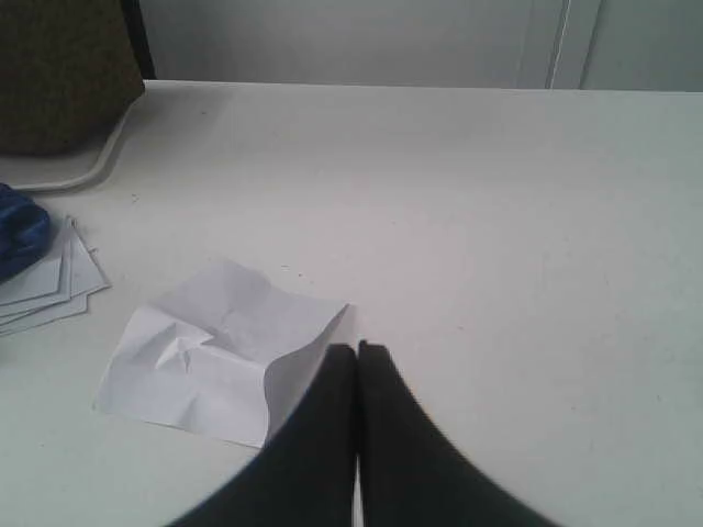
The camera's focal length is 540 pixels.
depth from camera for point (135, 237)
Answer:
43.2 centimetres.
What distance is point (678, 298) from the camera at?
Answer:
37.2 centimetres.
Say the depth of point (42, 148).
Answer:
52.4 centimetres.
